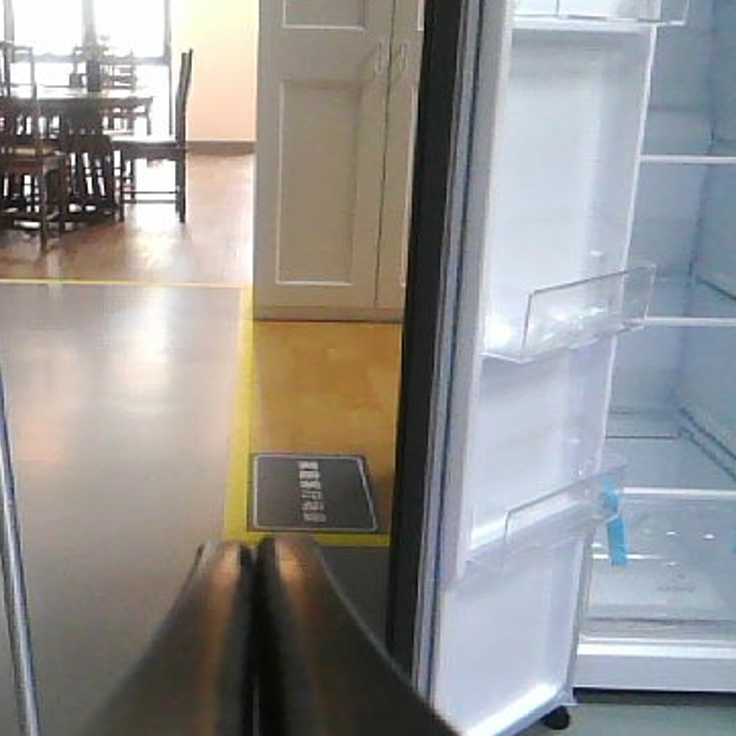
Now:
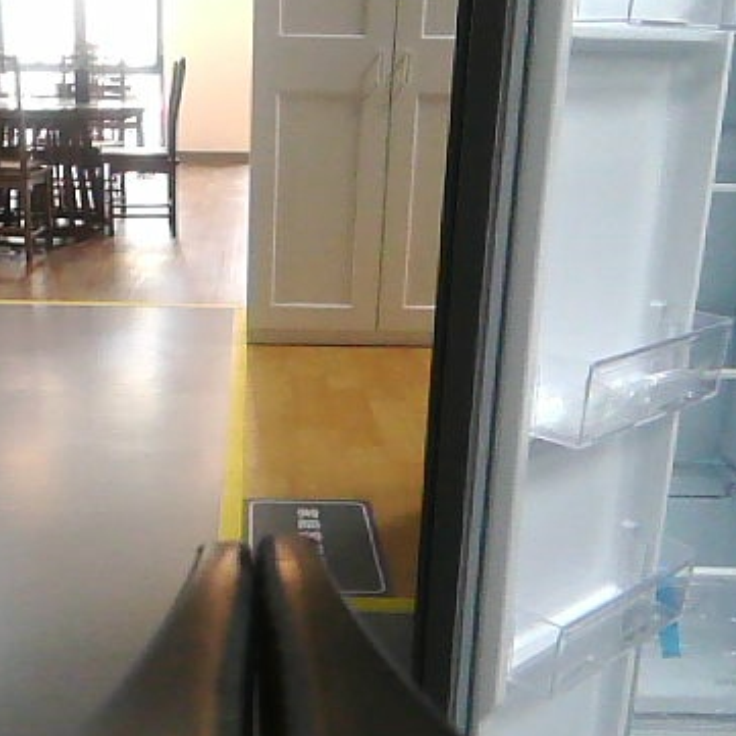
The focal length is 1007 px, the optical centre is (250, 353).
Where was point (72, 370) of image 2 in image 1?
[86, 342]
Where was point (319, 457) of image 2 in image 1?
[318, 419]
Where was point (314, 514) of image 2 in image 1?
[314, 466]
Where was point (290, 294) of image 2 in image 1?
[293, 273]
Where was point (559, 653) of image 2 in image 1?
[509, 533]
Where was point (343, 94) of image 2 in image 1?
[344, 83]
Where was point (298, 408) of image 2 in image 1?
[300, 376]
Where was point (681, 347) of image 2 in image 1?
[614, 285]
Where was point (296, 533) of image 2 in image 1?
[297, 482]
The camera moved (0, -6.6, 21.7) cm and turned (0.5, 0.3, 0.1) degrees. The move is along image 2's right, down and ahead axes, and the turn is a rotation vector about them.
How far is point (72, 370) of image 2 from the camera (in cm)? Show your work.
In image 1: (86, 342)
Lens distortion: small
With the camera's turn undone = (86, 342) rotated by (-0.5, -0.3, -0.1) degrees = (81, 351)
Disparity in y = 351 - 370 = -19 px
Pixels from centre = 351 - 353 = -2 px
Depth = (focal length · move down - pixels from centre · move ahead) / disparity = (1007 · (-6.6) - (-2) · 21.7) / (-19) = (-6646.2 - (-43.4)) / (-19) = -6602.8 / (-19) = 347.5 cm
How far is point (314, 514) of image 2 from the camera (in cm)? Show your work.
In image 1: (314, 466)
Lens distortion: small
With the camera's turn undone = (314, 466) rotated by (-0.5, -0.3, -0.1) degrees = (309, 475)
Disparity in y = 475 - 514 = -39 px
Pixels from centre = 475 - 353 = 122 px
Depth = (focal length · move down - pixels from centre · move ahead) / disparity = (1007 · (-6.6) - 122 · 21.7) / (-39) = (-6646.2 - 2647.4) / (-39) = -9293.6 / (-39) = 238.3 cm
